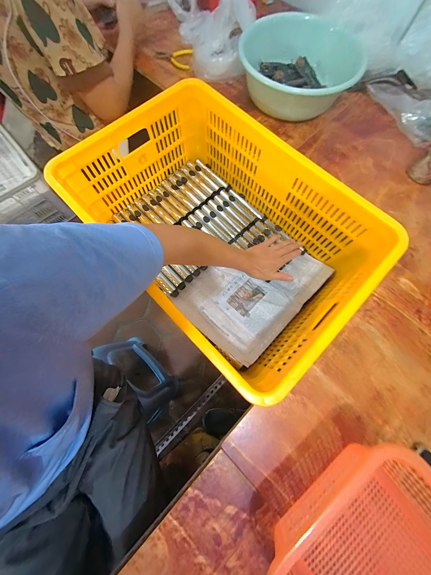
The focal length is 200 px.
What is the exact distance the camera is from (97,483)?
0.373 m

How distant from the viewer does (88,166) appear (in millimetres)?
446

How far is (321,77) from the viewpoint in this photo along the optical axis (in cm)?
54.7

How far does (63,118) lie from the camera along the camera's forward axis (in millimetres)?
537

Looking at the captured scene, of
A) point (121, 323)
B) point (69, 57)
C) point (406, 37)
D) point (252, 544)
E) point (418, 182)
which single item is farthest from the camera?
point (121, 323)

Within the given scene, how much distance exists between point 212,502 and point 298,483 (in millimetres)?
140

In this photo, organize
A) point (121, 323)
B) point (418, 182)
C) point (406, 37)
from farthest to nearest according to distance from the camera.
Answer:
point (121, 323) → point (406, 37) → point (418, 182)

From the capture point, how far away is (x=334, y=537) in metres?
0.301

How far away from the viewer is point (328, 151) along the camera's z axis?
51.6 cm

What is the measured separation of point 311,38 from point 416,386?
2.678 feet

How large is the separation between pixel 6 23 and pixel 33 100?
0.434 feet

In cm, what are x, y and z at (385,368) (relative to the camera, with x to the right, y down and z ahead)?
(30.8, 14.7, 36.7)

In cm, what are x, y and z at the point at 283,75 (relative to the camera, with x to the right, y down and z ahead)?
(18.4, -57.6, 54.8)

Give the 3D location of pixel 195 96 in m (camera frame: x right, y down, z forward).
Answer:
(-0.048, -0.464, 0.489)

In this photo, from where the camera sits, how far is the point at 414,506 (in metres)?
0.291

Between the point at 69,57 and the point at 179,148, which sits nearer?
the point at 69,57

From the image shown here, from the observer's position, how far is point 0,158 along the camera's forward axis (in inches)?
41.71

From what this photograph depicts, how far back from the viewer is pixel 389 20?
564 millimetres

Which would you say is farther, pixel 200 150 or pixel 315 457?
pixel 200 150

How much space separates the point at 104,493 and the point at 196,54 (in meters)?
1.109

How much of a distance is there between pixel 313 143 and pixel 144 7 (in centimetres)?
72.6

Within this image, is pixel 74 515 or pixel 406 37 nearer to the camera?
pixel 74 515

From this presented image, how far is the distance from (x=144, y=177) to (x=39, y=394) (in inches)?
22.40
